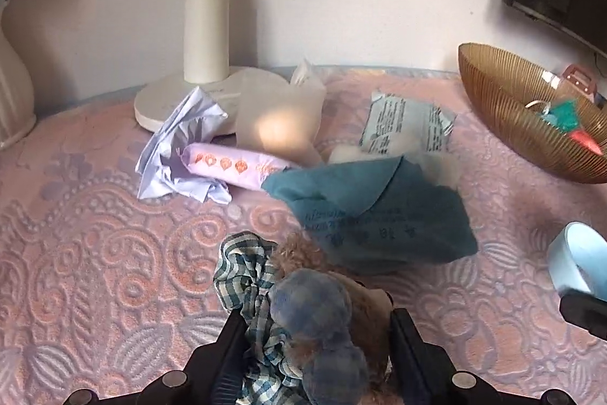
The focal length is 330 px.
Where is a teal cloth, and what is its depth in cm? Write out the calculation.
Pixel: (375, 217)
Edges: (363, 161), (376, 272)
Span in the image = √((376 − 363)² + (272 − 161)²) = 112 px
True span ≈ 6.3 cm
Depth = focal length × true span ÷ span in the image = 330 × 6.3 ÷ 112 = 18.6 cm
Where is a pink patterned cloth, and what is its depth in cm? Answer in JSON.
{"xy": [62, 283], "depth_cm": 15.6}
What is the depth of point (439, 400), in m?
0.068
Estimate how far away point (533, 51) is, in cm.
49.3
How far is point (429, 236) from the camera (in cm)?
17.3
